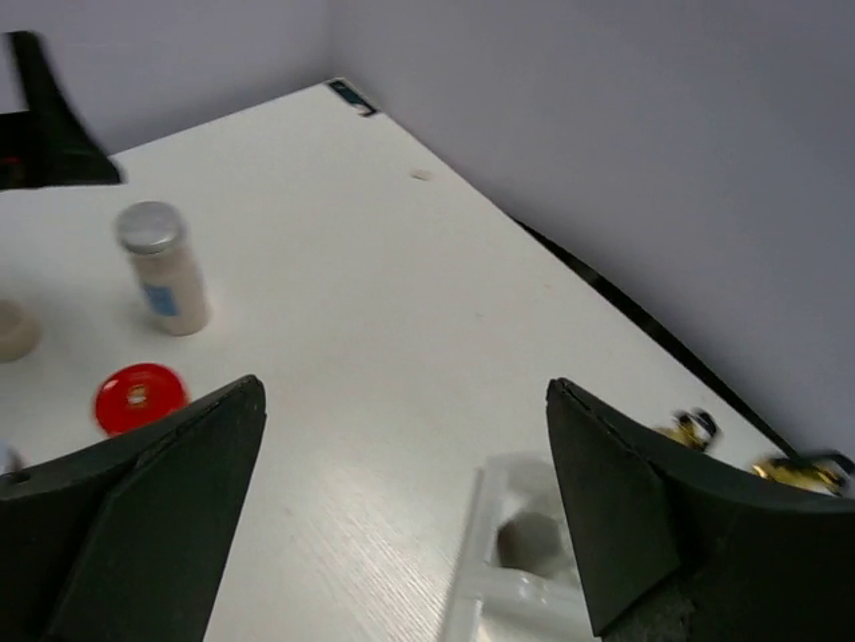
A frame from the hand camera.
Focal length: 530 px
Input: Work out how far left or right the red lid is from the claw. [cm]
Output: left: 21.7
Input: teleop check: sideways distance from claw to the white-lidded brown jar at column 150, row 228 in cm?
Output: left: 25.1
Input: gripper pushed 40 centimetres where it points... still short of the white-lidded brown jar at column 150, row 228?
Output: No
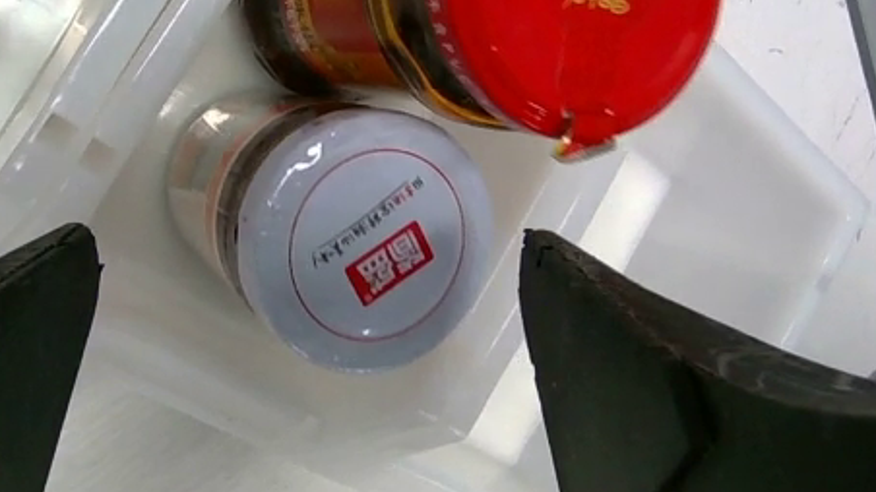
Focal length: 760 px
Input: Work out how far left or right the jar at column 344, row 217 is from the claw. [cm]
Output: right: 0.8
